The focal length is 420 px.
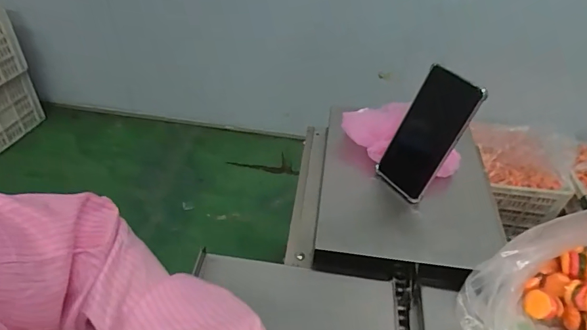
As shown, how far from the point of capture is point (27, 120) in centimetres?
178.5

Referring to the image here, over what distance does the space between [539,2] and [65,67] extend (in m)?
1.747

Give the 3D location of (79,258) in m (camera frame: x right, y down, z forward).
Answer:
(-0.171, 0.075, 0.334)

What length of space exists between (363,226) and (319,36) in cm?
102.2

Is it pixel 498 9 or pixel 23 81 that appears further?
pixel 23 81

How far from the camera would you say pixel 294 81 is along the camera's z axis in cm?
164.0

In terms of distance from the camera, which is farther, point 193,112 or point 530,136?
point 193,112

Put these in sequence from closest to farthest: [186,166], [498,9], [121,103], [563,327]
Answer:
1. [563,327]
2. [498,9]
3. [186,166]
4. [121,103]

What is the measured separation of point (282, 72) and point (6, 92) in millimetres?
1136

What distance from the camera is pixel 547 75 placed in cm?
161.0

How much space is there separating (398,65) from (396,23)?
0.207 meters

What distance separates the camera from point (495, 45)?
59.62 inches

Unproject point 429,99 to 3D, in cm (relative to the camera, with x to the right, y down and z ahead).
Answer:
(17.0, -8.3, 52.9)

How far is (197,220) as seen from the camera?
1561 mm

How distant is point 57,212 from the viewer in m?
0.323

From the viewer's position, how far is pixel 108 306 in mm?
322

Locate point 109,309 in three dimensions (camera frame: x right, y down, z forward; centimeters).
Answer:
(-14.0, 11.1, 32.1)

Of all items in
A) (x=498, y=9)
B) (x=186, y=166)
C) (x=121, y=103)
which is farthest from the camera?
(x=121, y=103)

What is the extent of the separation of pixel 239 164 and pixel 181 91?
0.382 m

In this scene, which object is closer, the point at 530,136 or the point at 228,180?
the point at 530,136

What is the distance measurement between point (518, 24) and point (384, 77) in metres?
0.483

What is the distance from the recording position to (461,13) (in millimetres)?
1395

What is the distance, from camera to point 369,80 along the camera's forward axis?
1.669m
